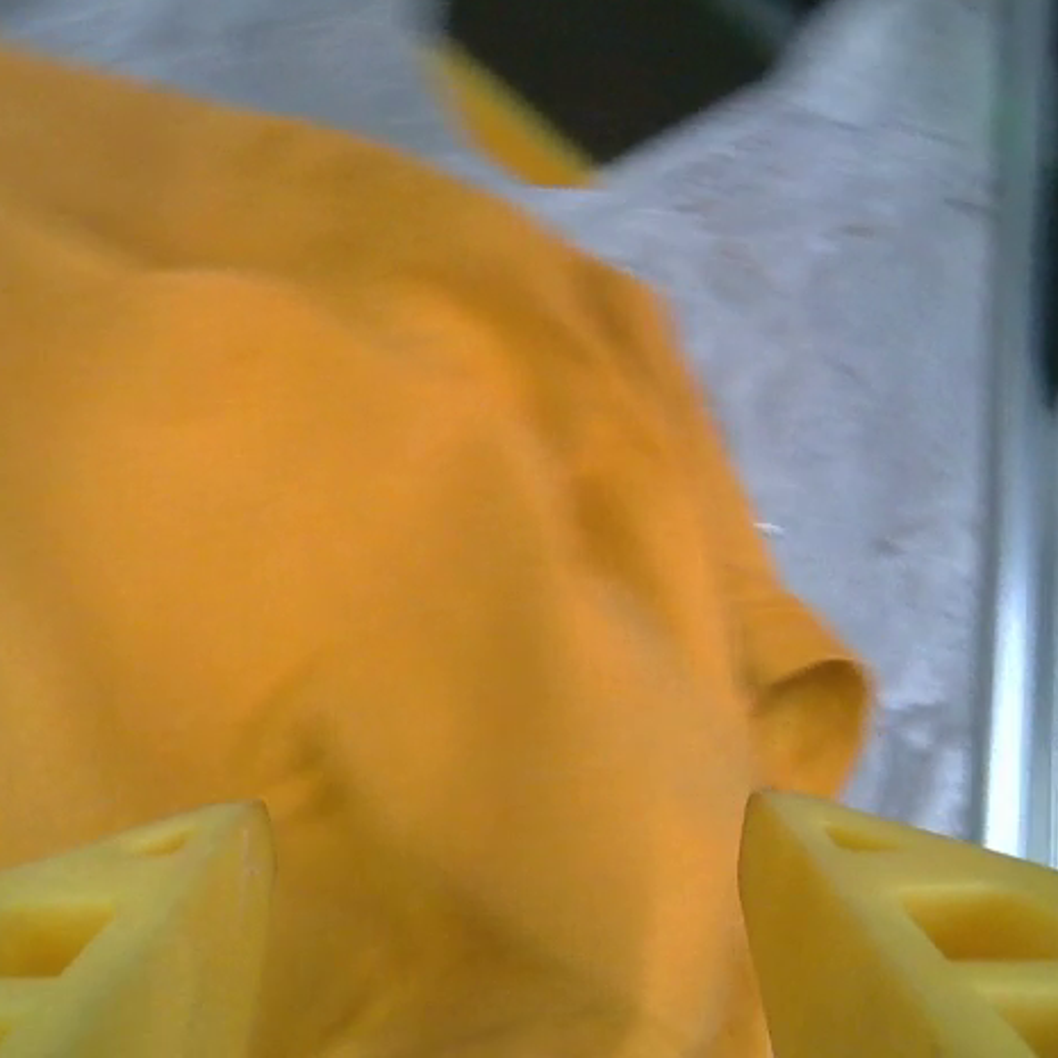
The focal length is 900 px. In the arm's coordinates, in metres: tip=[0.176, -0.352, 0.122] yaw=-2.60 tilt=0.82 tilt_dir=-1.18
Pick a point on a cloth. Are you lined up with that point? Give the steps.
Cloth: at (215, 460)
Spot straight below the gripper: (429, 851)
Offset right in the picture ≈ -0.047 m
Offset up in the picture ≈ 0.073 m
Picture right, in the arm's axes = (cos(yaw), sin(yaw)) = (cos(-2.60), sin(-2.60)) = (-0.857, -0.516)
Picture up, in the arm's axes = (-sin(yaw), cos(yaw)) = (0.516, -0.857)
Move = offset right · picture right + offset up · picture up = -0.047 · (-0.857, -0.516) + 0.073 · (0.516, -0.857) = (0.078, -0.038) m
Target = tip + move = (0.176, -0.352) + (0.078, -0.038) = (0.254, -0.390) m
Length of the move = √(0.078² + (-0.038)²) = 0.087 m
Lined up (within 0.02 m)? 0.087 ≥ 0.02, so no
